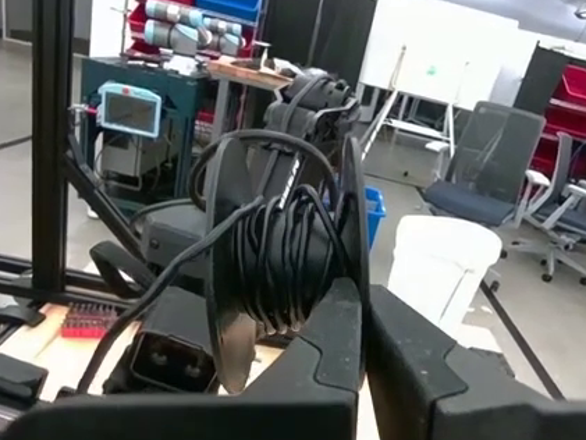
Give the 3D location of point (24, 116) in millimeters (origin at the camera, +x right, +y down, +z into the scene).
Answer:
(-2289, -886, 3973)

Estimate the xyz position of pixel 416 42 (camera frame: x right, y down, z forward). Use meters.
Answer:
(1.219, -1.739, 4.350)

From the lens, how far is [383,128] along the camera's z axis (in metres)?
4.937

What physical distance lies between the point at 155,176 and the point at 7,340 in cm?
219.7

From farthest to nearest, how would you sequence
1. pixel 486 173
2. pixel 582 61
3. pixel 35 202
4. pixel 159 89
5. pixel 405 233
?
pixel 582 61, pixel 486 173, pixel 159 89, pixel 405 233, pixel 35 202

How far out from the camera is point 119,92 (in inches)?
88.46

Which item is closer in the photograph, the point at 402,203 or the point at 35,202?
the point at 35,202

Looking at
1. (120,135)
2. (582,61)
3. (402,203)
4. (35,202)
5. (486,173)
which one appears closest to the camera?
(35,202)

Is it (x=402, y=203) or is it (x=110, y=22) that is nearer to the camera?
(x=402, y=203)

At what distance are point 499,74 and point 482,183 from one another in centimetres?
210.0

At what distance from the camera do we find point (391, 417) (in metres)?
0.076

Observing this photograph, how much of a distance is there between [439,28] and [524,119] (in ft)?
6.692

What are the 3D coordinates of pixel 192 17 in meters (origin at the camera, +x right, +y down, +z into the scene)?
(-0.502, -1.024, 2.310)

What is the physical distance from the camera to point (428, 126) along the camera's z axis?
4.803 meters

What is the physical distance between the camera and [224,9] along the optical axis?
3.782 m

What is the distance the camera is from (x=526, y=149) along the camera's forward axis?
263.5 cm

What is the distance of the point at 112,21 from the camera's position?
4.460 metres

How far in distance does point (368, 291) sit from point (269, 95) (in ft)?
10.359

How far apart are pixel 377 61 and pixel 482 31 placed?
1029 millimetres

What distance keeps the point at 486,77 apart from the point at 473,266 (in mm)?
3242

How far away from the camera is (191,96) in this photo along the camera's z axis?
7.555 feet

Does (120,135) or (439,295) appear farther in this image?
(120,135)

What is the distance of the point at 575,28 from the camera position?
4.617 metres
